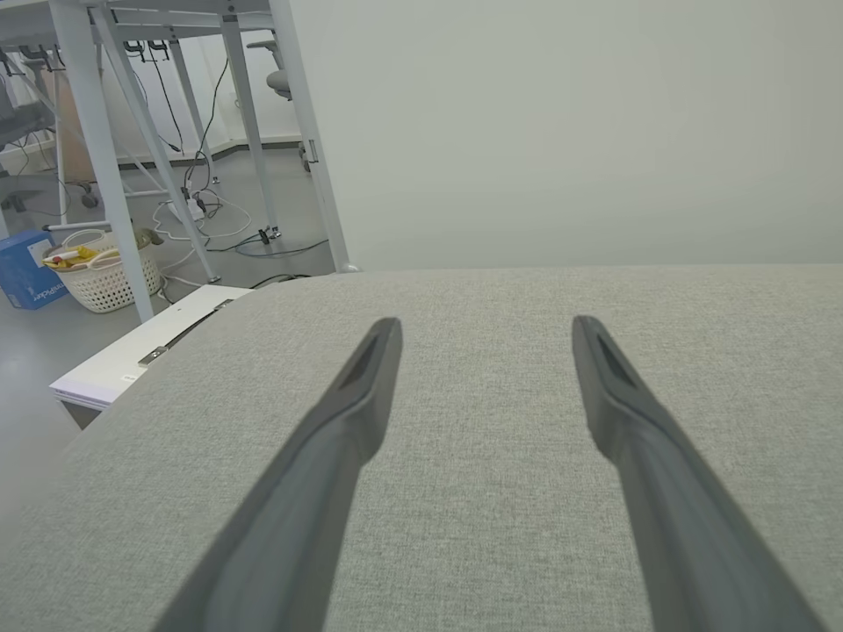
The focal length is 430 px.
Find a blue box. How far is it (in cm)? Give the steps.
Pixel: (31, 282)
Opposite edges: (12, 235), (40, 306)
Size in the image = √((40 - 12)² + (306 - 235)²) = 76 px
Actual size ≈ 22.8 cm
Distance from the camera = focal length · actual size / size in the image = 430 · 22.8 / 76 = 129.0 cm
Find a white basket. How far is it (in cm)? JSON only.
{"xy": [97, 283], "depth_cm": 116.0}
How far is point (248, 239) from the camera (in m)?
1.62
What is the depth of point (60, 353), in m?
1.12
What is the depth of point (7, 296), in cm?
129.6
